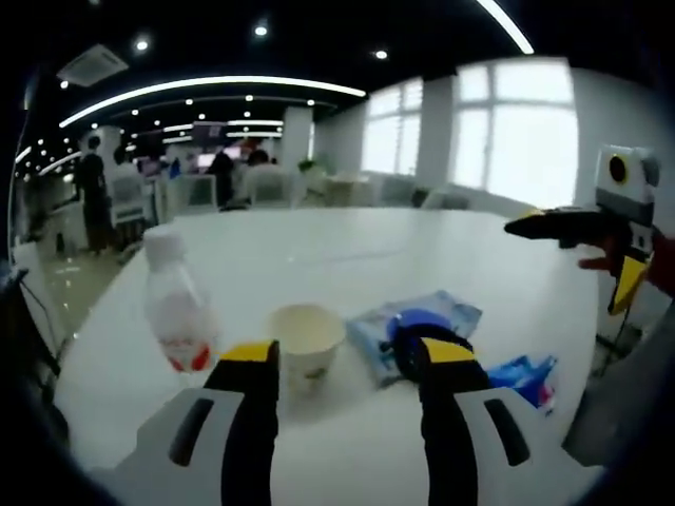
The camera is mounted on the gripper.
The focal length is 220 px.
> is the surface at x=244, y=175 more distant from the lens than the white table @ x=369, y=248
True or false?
true
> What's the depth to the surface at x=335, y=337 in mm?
183
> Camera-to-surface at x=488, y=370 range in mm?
216
